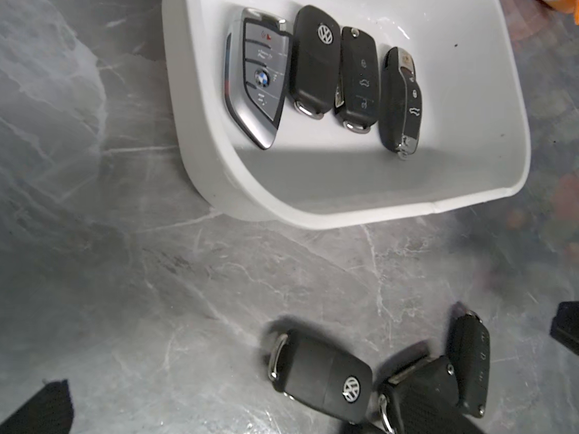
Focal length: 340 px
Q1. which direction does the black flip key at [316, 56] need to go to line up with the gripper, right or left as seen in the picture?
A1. Left

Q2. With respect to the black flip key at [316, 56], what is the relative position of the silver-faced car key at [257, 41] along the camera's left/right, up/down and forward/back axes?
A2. Left: 0.037 metres, then up: 0.001 metres, then back: 0.018 metres

